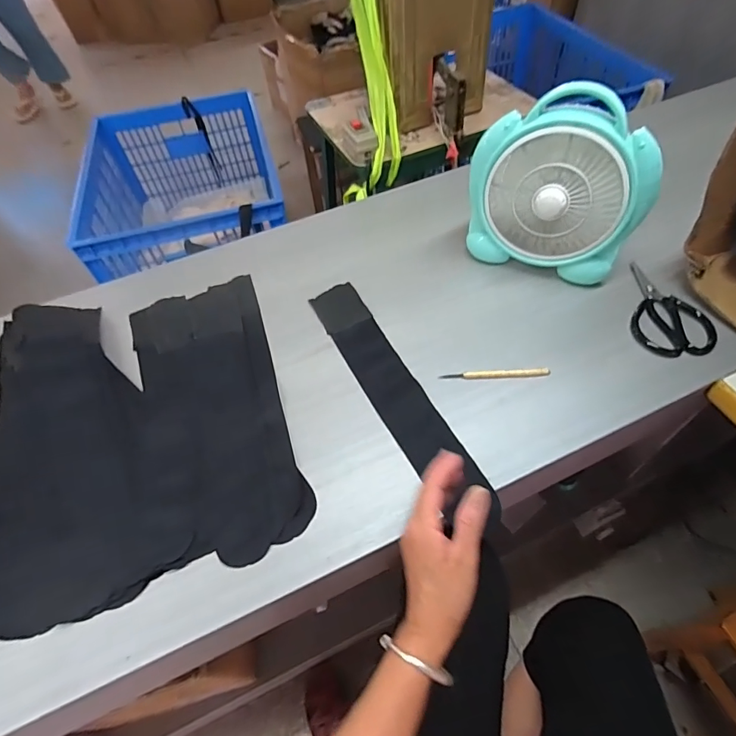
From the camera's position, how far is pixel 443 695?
68.7 cm

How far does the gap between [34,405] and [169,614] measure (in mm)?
321

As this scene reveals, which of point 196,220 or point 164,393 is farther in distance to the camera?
point 196,220

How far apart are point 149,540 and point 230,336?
0.301 m

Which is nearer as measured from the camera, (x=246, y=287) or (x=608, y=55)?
(x=246, y=287)

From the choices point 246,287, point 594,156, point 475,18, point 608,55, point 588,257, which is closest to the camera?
point 594,156

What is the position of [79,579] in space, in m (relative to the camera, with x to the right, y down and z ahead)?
(-0.303, 0.222, 0.467)

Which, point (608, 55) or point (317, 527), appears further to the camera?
point (608, 55)

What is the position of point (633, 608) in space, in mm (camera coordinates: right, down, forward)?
(625, 567, 1049)

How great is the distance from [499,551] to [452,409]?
2.195ft

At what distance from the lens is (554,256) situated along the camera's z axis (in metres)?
0.671

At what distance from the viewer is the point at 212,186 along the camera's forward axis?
1907 millimetres

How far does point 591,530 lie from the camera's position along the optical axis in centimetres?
104.9

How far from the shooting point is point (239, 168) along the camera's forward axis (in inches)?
72.60

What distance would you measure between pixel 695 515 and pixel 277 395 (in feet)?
3.839

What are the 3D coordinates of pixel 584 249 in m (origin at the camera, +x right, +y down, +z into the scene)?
(0.312, -0.171, 0.641)

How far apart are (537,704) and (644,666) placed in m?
0.158

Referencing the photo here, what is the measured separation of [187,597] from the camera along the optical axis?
470 mm

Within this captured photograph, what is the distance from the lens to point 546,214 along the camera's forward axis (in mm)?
618

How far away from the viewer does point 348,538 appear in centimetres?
50.4

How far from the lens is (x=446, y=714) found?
0.673m

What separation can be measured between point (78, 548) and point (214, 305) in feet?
1.252

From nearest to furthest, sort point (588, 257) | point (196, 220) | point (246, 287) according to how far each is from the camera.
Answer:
point (588, 257)
point (246, 287)
point (196, 220)
